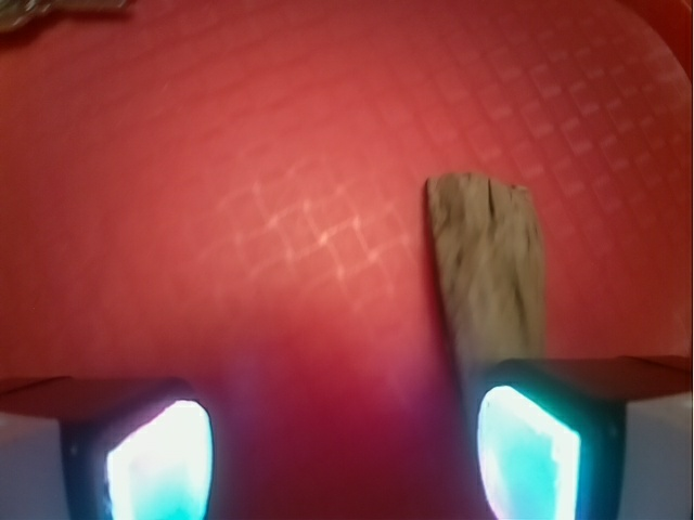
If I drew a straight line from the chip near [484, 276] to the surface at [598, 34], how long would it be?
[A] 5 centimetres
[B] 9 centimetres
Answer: B
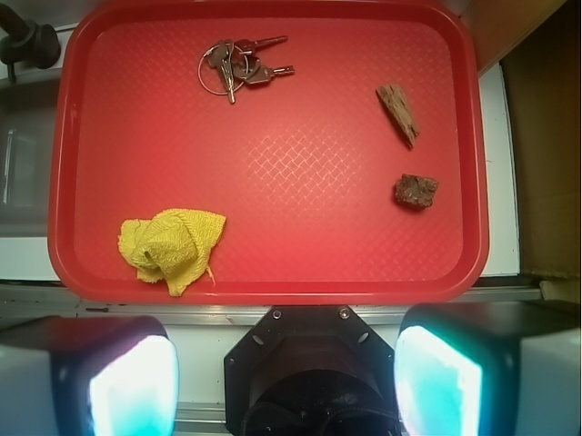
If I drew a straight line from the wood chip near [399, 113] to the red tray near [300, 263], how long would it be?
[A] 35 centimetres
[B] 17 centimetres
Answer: B
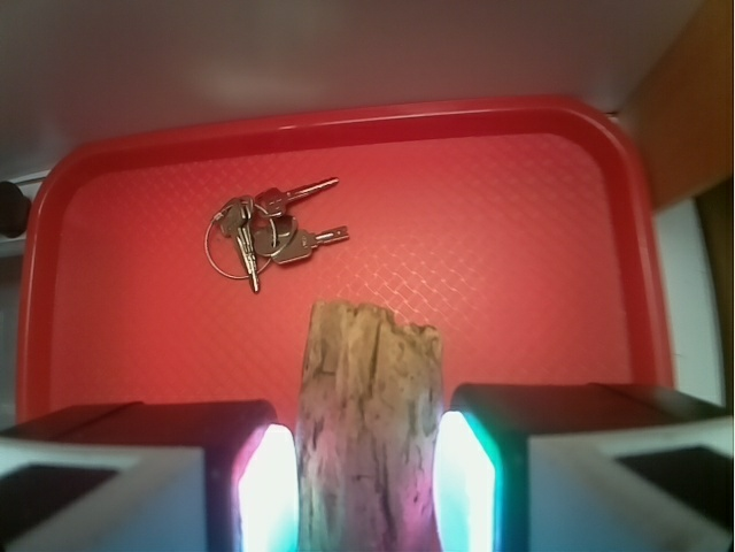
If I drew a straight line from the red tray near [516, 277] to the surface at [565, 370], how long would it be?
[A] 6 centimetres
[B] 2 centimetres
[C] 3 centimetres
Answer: A
